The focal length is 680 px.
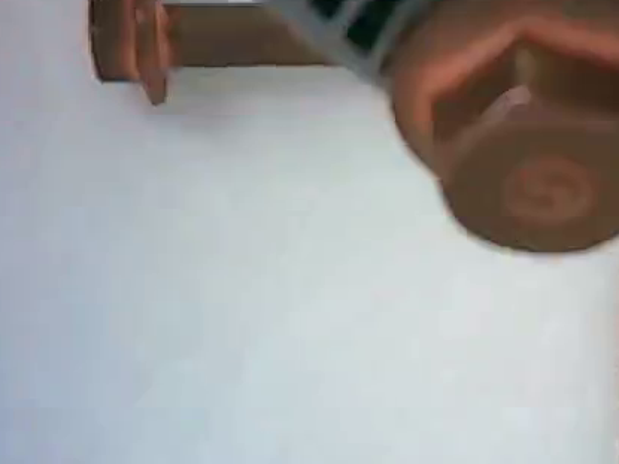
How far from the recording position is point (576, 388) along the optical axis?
0.219 meters

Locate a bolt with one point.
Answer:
(545, 130)

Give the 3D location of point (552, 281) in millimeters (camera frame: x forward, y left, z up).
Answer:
(218, -80, -16)

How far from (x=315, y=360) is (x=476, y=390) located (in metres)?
0.055

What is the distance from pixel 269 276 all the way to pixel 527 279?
86 millimetres

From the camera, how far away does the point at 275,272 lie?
0.752 ft

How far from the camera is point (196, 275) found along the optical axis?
0.233 meters

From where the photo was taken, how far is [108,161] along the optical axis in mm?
234

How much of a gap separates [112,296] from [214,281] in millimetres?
35

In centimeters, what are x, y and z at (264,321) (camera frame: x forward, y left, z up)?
(23.1, 1.5, -3.0)

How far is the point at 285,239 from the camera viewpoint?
0.749 feet

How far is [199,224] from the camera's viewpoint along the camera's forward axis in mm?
231

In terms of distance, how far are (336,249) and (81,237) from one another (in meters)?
0.087

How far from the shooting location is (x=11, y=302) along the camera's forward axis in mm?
239

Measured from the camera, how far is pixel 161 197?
0.762 feet
